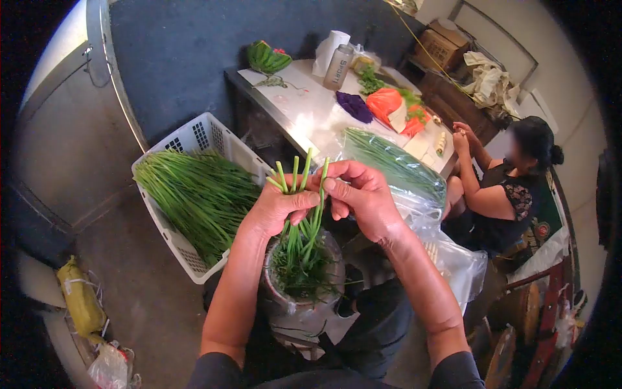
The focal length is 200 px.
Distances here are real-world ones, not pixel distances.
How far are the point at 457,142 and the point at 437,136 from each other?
0.323 ft

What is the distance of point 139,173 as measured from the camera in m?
0.421

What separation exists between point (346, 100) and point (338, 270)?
58.8cm

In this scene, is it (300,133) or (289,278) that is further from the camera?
(289,278)

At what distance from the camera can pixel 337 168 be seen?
0.840ft

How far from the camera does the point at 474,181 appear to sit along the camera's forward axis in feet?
2.028

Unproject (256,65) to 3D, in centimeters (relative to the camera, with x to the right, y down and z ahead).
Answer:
(-19.4, -48.4, 58.3)

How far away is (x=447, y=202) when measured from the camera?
26.79 inches

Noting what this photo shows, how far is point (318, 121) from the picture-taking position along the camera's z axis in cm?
55.6

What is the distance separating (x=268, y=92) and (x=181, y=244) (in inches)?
20.97

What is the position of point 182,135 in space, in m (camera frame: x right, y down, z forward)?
(-0.433, -0.219, 0.550)

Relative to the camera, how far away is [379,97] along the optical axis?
2.023ft

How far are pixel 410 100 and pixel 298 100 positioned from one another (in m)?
0.563

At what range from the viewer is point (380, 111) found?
619 millimetres

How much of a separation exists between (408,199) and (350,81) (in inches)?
24.21

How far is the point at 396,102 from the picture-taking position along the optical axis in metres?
0.639

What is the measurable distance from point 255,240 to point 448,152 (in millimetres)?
821

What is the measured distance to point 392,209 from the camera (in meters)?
0.244

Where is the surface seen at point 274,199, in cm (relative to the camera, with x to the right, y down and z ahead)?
(-4.7, 0.0, 26.9)
